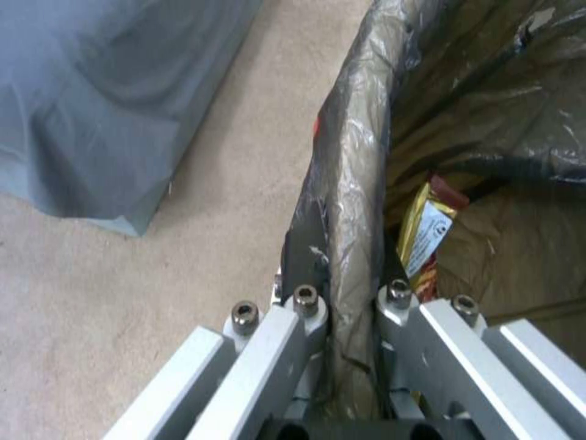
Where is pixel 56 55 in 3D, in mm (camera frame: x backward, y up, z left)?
(-344, 148, 278)

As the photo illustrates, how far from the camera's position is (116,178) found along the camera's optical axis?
42.3 cm

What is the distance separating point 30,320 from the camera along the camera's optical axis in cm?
53.7

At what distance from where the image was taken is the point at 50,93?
338mm

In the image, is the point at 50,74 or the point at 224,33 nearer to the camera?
the point at 50,74

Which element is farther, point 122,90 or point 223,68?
point 223,68

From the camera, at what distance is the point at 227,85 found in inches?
29.39

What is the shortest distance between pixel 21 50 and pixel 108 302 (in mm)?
324

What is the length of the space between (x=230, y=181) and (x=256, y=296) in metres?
0.20

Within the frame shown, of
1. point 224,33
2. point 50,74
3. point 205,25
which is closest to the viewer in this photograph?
point 50,74

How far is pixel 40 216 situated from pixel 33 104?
0.40 meters

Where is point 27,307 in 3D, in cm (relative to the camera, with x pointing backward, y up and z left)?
(-54.8, -11.6, 49.6)

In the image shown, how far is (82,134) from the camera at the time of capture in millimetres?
370

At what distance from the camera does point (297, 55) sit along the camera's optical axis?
0.76 metres

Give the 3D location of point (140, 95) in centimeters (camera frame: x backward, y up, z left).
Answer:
(-44.0, 14.3, 22.9)

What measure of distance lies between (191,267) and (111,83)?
26.1 cm

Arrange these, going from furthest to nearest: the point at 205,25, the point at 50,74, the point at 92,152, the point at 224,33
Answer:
the point at 224,33
the point at 205,25
the point at 92,152
the point at 50,74

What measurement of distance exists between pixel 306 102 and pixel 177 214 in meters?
0.34

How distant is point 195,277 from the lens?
54.1cm

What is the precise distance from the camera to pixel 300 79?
2.377ft

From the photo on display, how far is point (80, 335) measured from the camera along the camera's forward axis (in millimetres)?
515

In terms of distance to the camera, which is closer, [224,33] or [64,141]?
[64,141]

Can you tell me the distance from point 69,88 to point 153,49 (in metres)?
0.14
